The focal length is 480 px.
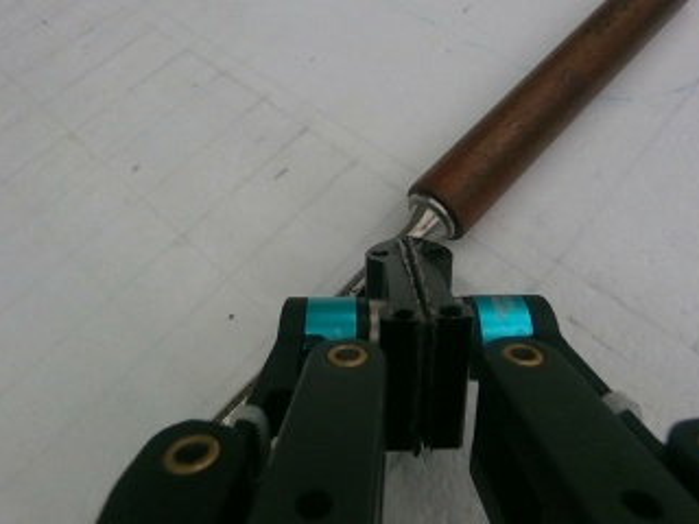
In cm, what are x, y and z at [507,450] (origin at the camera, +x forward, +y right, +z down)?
(6.3, 2.1, 2.5)

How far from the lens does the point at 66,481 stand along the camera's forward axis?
99 mm

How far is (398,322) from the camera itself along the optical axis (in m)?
0.074

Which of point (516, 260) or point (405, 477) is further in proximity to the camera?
point (516, 260)

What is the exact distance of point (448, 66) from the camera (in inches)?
5.81

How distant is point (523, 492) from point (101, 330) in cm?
10.1

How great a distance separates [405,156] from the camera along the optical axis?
0.438 feet

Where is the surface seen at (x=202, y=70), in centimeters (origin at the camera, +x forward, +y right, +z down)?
(15.8, -4.9, -6.4)

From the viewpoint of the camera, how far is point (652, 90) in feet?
0.428

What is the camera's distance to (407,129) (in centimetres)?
13.8

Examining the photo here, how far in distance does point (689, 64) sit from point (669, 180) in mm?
43

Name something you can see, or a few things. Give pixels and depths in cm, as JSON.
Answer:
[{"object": "ladle", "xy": [538, 103], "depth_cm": 12.3}]

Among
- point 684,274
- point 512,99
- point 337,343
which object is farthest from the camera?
point 512,99

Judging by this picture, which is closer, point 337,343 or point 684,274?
point 337,343

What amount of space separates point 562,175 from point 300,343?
8.3 cm

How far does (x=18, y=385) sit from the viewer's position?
0.111 meters

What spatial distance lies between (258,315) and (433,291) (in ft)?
0.165

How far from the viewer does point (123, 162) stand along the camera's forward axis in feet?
0.467
